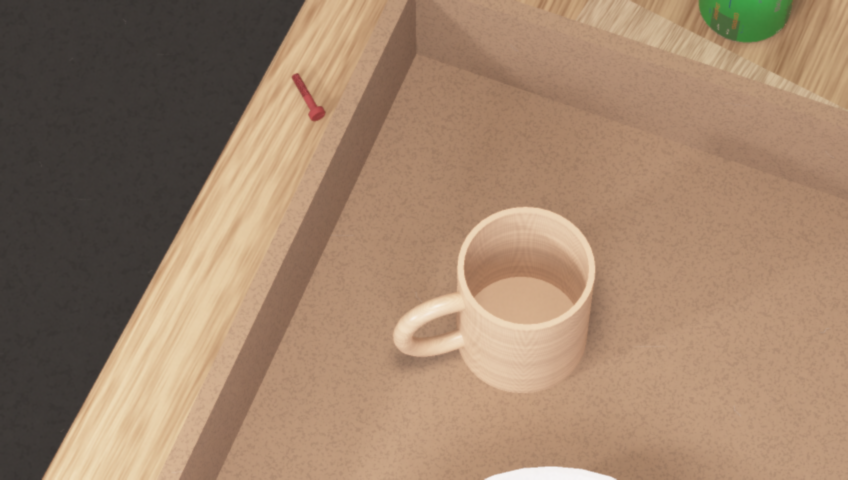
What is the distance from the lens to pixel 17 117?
2190 mm

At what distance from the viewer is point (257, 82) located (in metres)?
2.206

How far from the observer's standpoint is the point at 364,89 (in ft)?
4.285

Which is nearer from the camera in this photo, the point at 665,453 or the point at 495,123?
the point at 665,453

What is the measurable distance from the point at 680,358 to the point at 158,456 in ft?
0.918

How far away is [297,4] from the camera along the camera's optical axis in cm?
224.3

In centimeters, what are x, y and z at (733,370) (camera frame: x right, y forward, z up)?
(16.4, 130.9, -6.9)

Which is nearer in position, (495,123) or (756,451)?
(756,451)

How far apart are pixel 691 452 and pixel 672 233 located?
0.421 feet

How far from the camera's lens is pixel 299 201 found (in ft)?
4.185

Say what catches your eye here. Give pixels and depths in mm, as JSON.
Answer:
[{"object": "mug", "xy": [517, 288], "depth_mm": 1328}]

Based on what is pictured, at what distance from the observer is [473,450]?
128.9 centimetres

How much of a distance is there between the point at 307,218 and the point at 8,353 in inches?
33.96

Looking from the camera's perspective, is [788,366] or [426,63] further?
[426,63]

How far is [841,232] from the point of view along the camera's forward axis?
4.419 ft

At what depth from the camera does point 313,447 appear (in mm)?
1290

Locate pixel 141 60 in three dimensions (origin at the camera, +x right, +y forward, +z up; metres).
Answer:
(-0.253, 2.217, 0.161)

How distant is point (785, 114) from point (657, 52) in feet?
0.247
